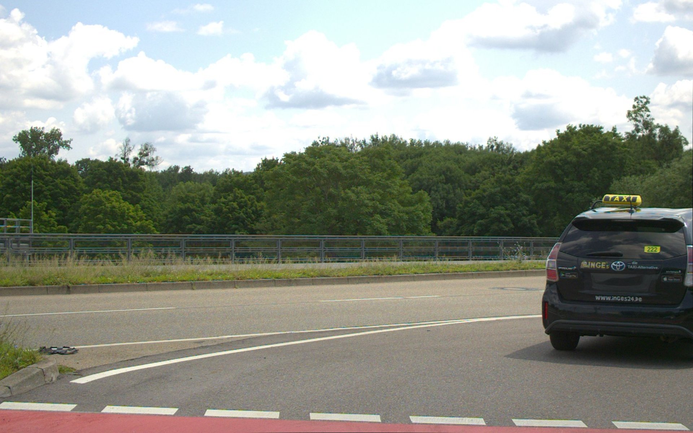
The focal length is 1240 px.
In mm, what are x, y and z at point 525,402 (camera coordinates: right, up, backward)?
(1429, -1488, -9747)

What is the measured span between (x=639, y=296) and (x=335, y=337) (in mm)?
3727

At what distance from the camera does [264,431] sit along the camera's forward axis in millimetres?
8259

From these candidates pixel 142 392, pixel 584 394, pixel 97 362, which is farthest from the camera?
pixel 97 362

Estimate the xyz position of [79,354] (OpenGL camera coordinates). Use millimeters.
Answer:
(-2501, -1332, -11679)

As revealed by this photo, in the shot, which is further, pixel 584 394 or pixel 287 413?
pixel 584 394

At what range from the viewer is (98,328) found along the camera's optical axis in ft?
47.5

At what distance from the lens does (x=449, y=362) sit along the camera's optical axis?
12.1 meters

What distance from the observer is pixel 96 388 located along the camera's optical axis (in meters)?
9.61

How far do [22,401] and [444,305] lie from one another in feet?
36.8

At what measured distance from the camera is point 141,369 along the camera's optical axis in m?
10.6

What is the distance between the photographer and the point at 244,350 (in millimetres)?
12396

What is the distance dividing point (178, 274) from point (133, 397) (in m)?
13.2

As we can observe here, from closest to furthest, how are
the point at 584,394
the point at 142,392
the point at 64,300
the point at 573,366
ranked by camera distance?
1. the point at 142,392
2. the point at 584,394
3. the point at 573,366
4. the point at 64,300

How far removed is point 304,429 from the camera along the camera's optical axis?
830cm

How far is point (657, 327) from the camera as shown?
11675 millimetres

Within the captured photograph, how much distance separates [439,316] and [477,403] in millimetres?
7568

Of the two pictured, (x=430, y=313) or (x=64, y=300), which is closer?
(x=430, y=313)

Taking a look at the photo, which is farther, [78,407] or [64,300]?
[64,300]

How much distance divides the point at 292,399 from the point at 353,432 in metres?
1.22

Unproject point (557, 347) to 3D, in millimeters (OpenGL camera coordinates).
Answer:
(2183, -1371, -12637)

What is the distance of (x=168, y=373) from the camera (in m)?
10.5

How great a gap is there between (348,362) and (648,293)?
115 inches
